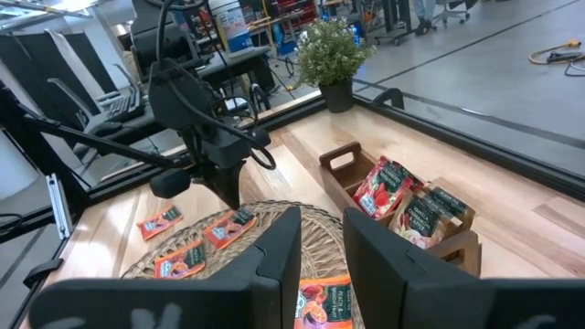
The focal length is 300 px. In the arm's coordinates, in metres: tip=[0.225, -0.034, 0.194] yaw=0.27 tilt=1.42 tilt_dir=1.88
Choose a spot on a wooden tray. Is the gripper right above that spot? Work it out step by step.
Wooden tray: at (458, 249)
Where the gripper would land: below the picture
Gap right in the picture ≈ 0.105 m
Gap up in the picture ≈ 0.108 m
Picture right, in the arm's axes = (cos(yaw), sin(yaw)) = (cos(0.27), sin(0.27)) = (0.964, 0.267)
Picture up, in the arm's axes = (-sin(yaw), cos(yaw)) = (-0.267, 0.964)
Move = gap right × picture right + gap up × picture up = 0.105 × (0.964, 0.267) + 0.108 × (-0.267, 0.964) = (0.072, 0.132) m
Goal = tip + move = (0.225, -0.034) + (0.072, 0.132) = (0.297, 0.098) m
Distance to move = √(0.072² + 0.132²) = 0.150 m
Lined up (within 0.02 m)? 0.150 ≥ 0.02, so no
